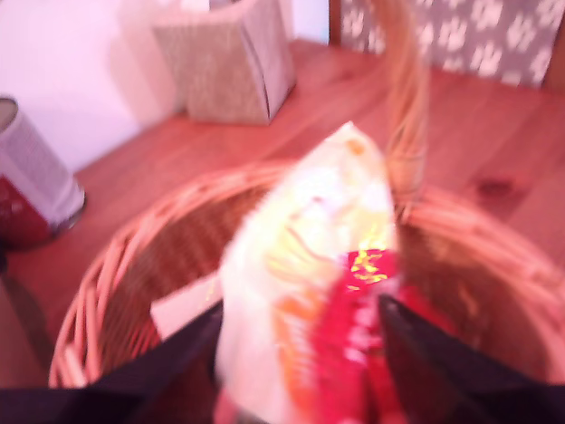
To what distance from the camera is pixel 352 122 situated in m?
0.429

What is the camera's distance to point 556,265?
0.874 feet

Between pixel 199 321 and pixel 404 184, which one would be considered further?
pixel 404 184

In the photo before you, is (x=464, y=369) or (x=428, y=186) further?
(x=428, y=186)

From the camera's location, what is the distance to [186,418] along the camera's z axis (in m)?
0.095

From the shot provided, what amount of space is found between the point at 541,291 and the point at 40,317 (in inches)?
14.40

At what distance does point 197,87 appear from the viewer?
1.630 feet

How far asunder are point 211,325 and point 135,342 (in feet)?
0.359

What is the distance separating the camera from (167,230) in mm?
221

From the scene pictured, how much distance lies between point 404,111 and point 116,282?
15.0 centimetres

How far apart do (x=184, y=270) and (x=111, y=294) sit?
5.0cm

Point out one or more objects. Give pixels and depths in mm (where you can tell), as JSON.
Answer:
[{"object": "blurred pale yellow-orange bag", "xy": [302, 222]}, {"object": "red bag", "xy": [358, 350]}, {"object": "basket", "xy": [111, 303], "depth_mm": 190}]

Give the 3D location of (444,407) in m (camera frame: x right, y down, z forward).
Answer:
(0.034, 0.041, 0.086)

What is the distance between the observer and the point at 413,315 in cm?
11.1

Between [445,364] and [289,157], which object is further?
[289,157]

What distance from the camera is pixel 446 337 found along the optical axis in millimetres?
98

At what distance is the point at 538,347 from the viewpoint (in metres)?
0.137

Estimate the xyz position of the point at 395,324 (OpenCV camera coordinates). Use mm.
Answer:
(31, 31, 110)
